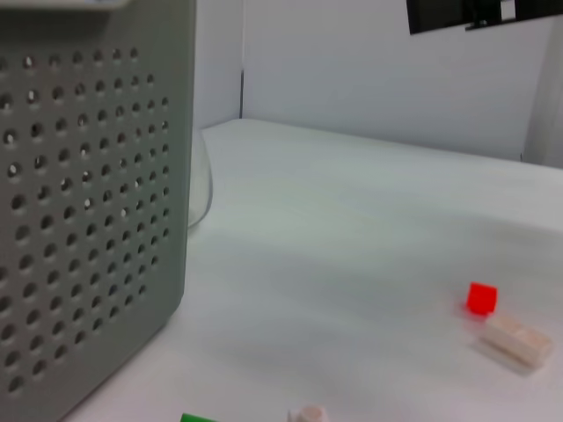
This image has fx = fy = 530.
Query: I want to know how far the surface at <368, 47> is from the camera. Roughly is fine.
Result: Somewhere near 70 cm.
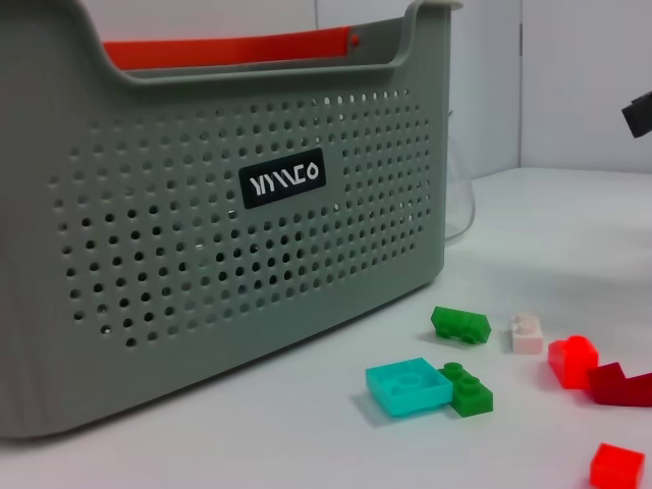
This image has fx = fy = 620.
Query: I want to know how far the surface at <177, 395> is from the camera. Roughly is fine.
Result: Somewhere near 33 cm.
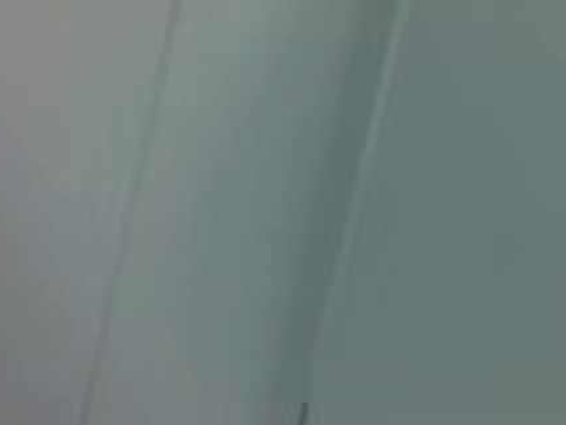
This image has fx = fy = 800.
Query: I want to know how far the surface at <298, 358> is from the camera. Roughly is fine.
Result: Somewhere near 78 cm.
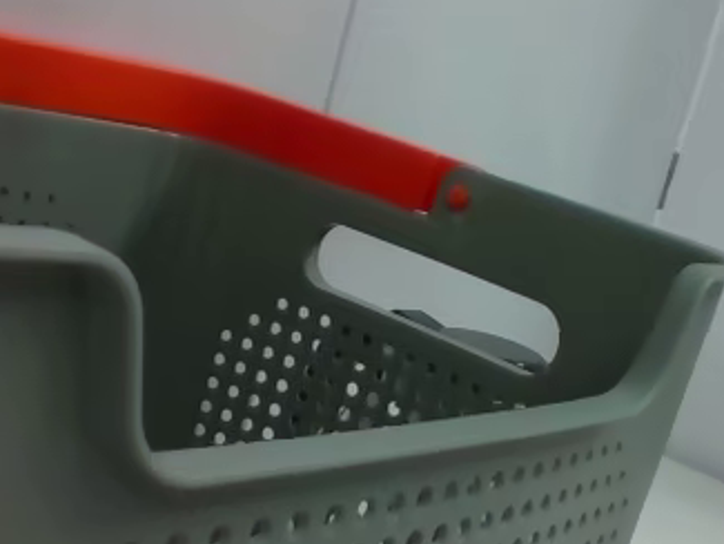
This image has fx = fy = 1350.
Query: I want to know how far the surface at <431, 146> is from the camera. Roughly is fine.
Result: Somewhere near 70 cm.
